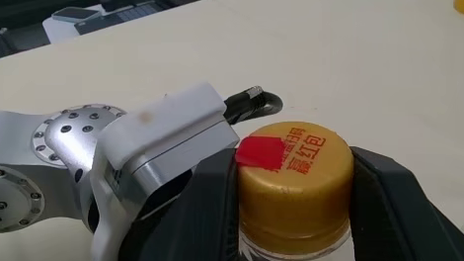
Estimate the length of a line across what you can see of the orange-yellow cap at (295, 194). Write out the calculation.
Real span: about 3.2 cm
Endpoints: (295, 122), (295, 254)
Span in pixels = 254 - 122 = 132 px
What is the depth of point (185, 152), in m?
0.13
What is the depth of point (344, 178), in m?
0.09
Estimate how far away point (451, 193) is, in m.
0.30
